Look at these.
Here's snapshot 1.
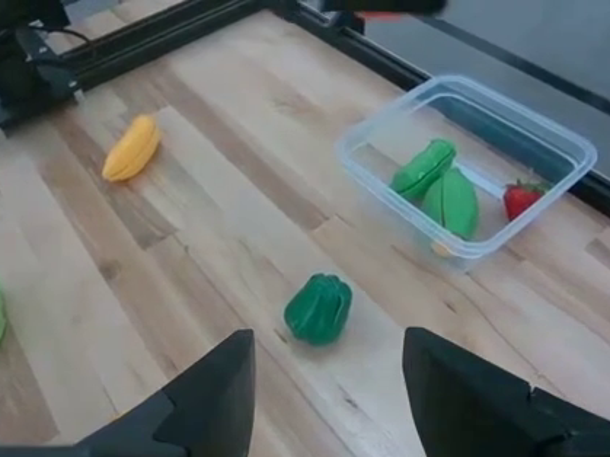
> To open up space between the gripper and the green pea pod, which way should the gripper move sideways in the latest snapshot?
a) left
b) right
a) left
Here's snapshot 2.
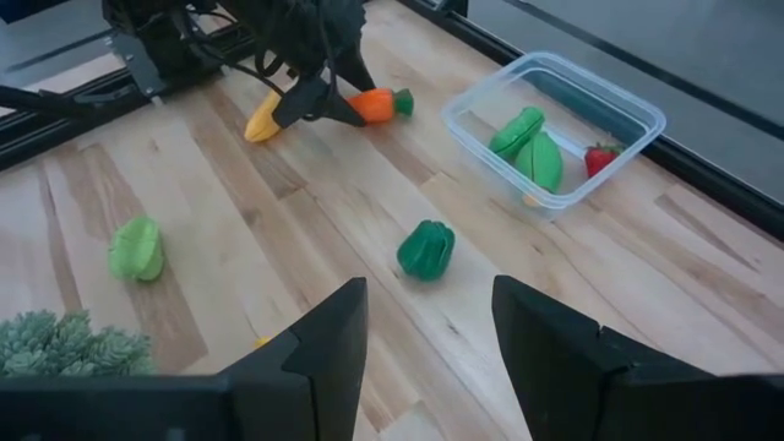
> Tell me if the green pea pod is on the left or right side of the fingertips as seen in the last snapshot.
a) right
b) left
a) right
